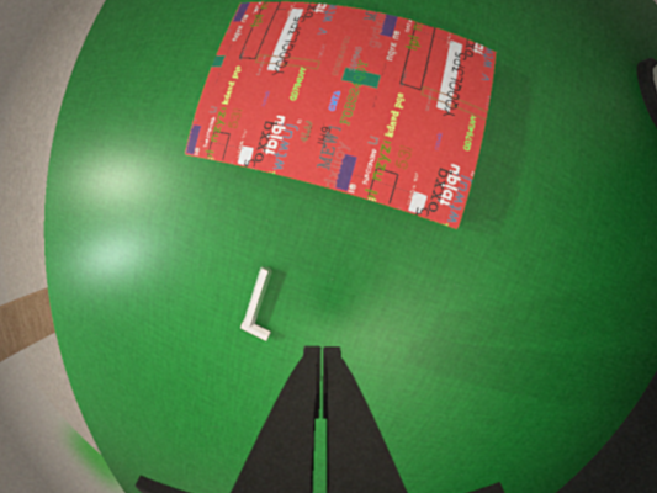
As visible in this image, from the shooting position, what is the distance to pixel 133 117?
0.175m

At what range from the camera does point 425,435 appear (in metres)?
0.190

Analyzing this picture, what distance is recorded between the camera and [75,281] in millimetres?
223

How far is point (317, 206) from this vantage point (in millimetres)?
168

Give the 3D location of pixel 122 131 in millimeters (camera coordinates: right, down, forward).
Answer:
(-191, -109, 179)

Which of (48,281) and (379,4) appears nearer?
(379,4)

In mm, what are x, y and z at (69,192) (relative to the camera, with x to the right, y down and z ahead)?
(-304, -66, 203)

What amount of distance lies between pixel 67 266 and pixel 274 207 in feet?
1.010

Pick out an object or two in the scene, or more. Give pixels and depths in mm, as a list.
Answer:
- book (349,104): 134 mm
- hex key (257,305): 179 mm

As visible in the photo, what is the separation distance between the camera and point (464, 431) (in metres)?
0.185

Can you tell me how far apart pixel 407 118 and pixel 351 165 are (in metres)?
0.042

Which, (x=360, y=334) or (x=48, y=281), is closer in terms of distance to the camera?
(x=360, y=334)

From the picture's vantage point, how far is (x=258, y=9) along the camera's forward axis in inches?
5.00

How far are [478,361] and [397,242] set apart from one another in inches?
4.66

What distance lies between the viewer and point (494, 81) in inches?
5.32

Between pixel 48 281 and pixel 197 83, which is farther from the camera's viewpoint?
pixel 48 281

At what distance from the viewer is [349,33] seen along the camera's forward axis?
4.91 inches

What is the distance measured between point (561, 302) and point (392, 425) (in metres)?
0.178
